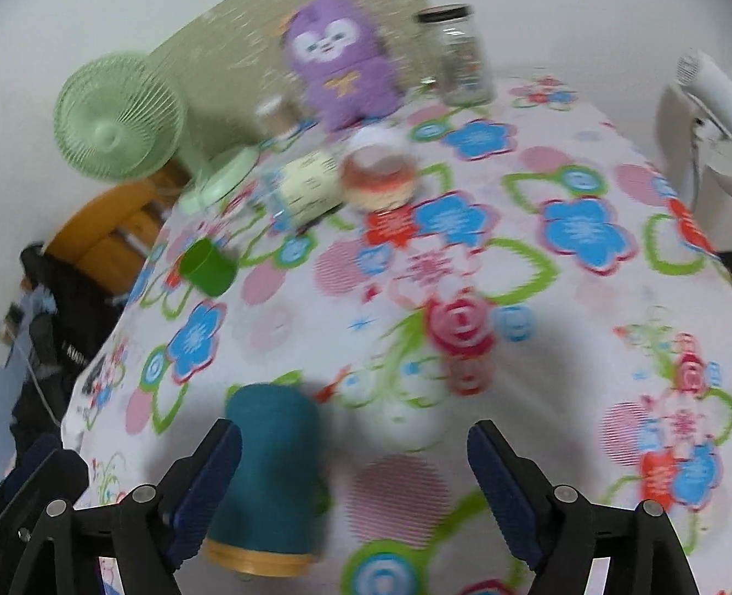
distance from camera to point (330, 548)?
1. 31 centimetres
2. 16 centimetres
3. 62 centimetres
2. 16 centimetres
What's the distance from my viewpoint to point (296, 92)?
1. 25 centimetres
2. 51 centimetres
2. 51 centimetres
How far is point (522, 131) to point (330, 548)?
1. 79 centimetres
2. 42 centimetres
2. 42 centimetres
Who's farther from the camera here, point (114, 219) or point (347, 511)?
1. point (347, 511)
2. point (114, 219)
2. point (114, 219)
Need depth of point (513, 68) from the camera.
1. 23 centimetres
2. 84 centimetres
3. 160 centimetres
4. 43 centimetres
4. 43 centimetres
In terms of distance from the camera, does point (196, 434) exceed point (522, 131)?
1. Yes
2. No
2. No
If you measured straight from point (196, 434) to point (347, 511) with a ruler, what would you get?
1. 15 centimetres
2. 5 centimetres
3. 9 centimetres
1. 15 centimetres
